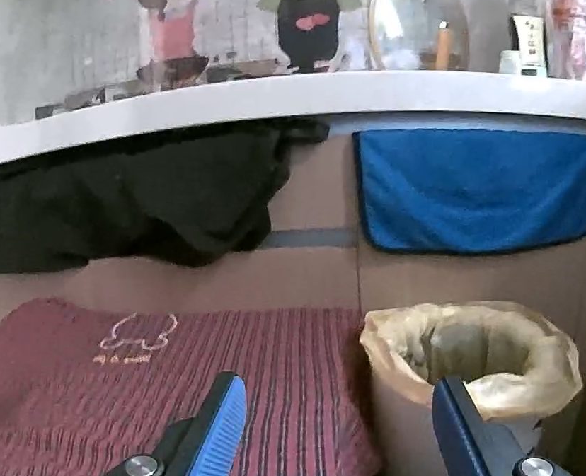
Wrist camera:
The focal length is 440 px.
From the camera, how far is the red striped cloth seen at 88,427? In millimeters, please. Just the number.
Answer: 390
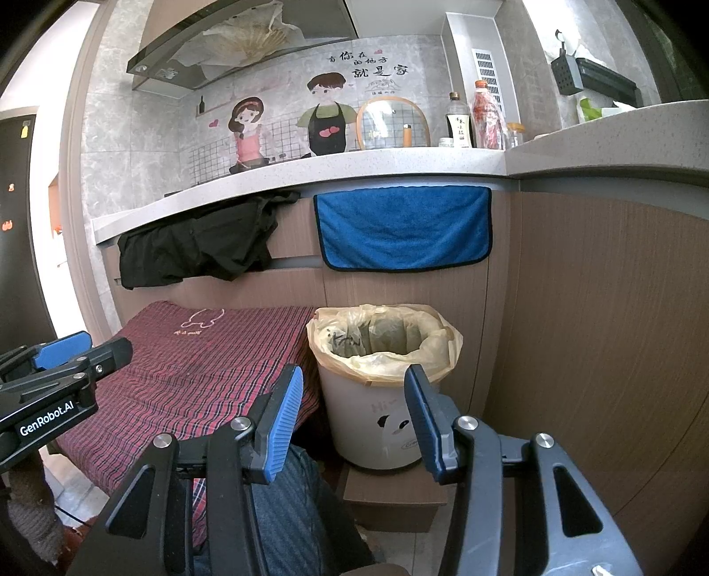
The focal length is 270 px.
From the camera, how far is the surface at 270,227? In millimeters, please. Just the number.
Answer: 546
